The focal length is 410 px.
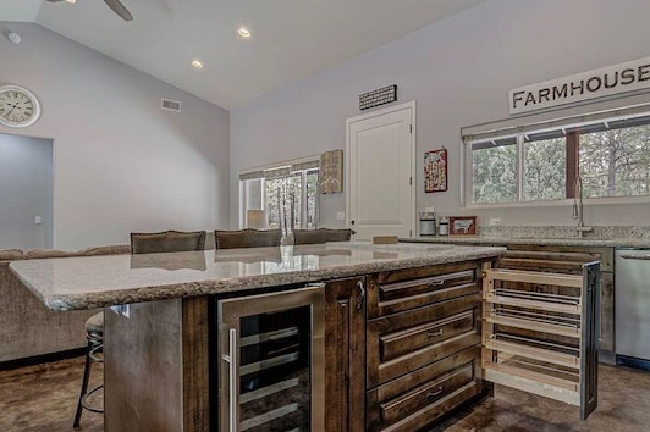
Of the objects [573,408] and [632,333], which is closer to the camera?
[573,408]

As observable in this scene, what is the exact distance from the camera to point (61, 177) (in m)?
6.31

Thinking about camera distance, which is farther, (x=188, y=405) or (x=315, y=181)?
(x=315, y=181)

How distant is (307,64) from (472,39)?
2388 millimetres

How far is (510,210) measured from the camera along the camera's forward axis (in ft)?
12.9

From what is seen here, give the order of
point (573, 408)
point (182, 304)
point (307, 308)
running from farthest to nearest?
point (573, 408) > point (307, 308) > point (182, 304)

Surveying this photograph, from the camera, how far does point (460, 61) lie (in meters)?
4.29

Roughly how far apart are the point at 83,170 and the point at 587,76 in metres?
6.78

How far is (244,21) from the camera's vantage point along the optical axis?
505 cm

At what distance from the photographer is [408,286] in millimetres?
1785

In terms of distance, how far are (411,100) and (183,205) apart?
464 centimetres

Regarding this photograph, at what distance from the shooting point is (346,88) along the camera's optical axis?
5.55 m

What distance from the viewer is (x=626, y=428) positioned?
202cm

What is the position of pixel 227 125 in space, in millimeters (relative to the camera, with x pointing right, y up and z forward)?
(-1896, 1784, 8054)

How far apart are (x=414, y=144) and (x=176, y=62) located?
4.20 meters

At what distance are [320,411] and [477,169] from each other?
3473 mm

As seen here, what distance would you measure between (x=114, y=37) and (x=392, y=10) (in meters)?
4.31

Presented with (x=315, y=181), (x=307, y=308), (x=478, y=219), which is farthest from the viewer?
(x=315, y=181)

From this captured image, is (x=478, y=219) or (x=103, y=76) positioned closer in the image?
(x=478, y=219)

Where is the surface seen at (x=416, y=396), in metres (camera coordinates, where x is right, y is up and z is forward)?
(0.41, -0.81, 1.82)

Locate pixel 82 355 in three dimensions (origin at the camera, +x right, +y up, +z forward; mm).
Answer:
(-1933, -1117, 3335)

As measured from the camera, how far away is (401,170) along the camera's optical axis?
16.1 ft

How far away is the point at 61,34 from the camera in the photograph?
636 cm
